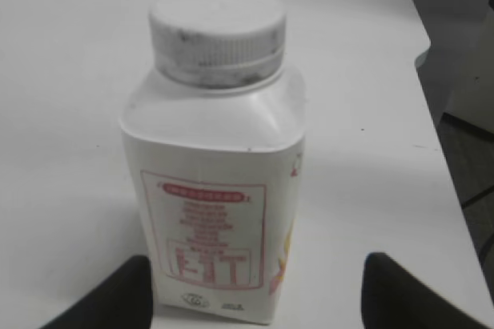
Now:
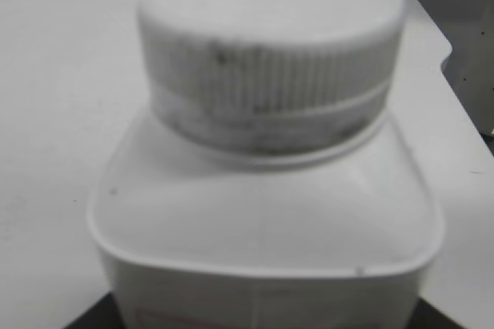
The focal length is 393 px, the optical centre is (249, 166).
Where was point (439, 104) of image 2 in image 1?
[405, 92]
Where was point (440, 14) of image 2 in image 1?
[448, 13]
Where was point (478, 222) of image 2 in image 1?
[407, 182]
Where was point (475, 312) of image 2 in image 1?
[384, 240]
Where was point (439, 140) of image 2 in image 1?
[395, 121]
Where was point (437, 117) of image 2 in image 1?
[400, 102]
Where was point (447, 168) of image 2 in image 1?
[396, 142]
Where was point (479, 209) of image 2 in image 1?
[412, 173]
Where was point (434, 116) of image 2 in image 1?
[397, 102]
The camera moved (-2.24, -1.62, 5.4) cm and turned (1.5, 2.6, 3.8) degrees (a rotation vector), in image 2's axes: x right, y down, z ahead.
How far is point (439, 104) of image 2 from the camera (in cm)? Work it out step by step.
Same point in image 1: (405, 92)
Lens distortion: small
Corrected for the turn = (405, 92) rotated by (-1.5, -2.6, -3.8) degrees = (379, 94)
Parallax in x = 379 - 439 = -60 px
Pixels from centre = 379 - 249 = 130 px
Depth = (focal length * move right - pixels from centre * move ahead) / parallax = (393 * (-2.24) - 130 * 5.4) / (-60) = (-880.32 - 702) / (-60) = -1582.32 / (-60) = 26.4 cm
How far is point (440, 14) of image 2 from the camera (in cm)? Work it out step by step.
Same point in image 1: (448, 13)
Lens distortion: small
Corrected for the turn = (448, 13) rotated by (-1.5, -2.6, -3.8) degrees = (414, 16)
Parallax in x = 414 - 440 = -26 px
Pixels from centre = 414 - 249 = 165 px
Depth = (focal length * move right - pixels from centre * move ahead) / parallax = (393 * (-2.24) - 165 * 5.4) / (-26) = (-880.32 - 891) / (-26) = -1771.32 / (-26) = 68.1 cm
